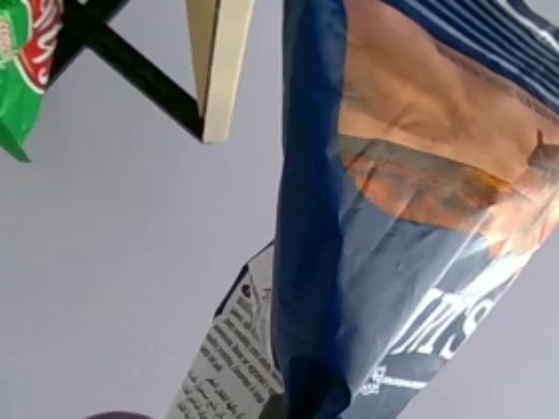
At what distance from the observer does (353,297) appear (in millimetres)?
118

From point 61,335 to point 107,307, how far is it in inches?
2.18

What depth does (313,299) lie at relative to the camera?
11.8 centimetres

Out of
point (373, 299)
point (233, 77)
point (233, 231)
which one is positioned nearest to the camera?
point (373, 299)

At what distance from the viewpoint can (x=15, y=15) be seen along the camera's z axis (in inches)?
20.47

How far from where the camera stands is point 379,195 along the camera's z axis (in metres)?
0.12

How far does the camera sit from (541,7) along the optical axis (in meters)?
1.00

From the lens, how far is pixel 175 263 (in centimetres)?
85.5

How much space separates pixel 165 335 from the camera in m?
0.83

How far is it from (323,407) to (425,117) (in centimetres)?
4.8

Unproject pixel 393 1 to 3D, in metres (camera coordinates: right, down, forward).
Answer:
(0.017, -0.031, 0.121)

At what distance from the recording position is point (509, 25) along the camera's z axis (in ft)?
0.44

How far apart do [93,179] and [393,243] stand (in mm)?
781

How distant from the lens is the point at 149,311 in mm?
836

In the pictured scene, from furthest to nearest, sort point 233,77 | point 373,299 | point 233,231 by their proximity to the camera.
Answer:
1. point 233,231
2. point 233,77
3. point 373,299

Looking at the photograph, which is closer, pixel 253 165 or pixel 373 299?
pixel 373 299

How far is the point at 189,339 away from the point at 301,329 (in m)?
0.73

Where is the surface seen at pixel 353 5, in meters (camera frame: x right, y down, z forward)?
(0.011, -0.029, 0.117)

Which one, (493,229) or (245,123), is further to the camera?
(245,123)

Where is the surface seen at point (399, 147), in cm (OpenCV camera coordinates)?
(1.9, -0.9, 12.2)

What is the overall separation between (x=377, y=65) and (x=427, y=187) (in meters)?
0.02
